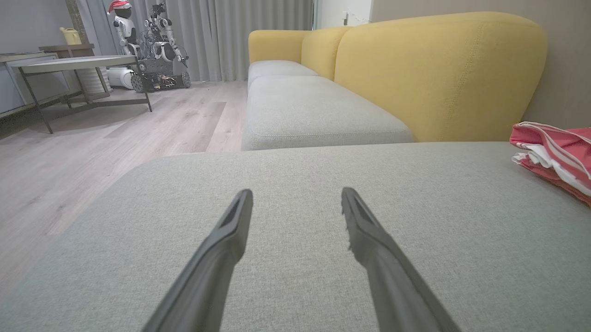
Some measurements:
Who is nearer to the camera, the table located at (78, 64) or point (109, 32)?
the table located at (78, 64)
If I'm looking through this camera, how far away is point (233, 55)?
3.39 m
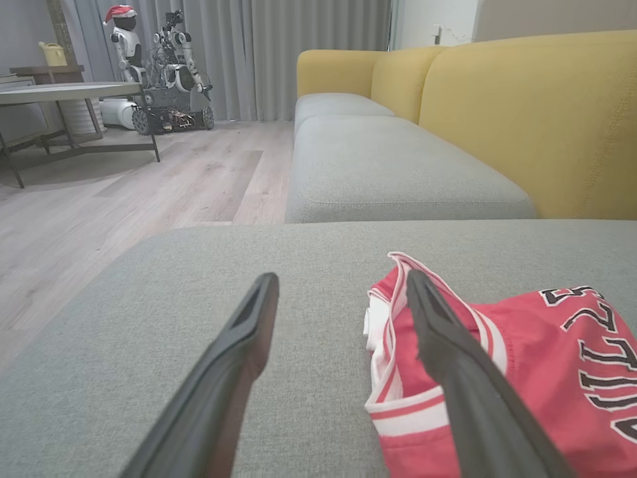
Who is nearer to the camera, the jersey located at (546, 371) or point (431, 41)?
the jersey located at (546, 371)
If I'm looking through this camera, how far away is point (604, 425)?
0.16 m
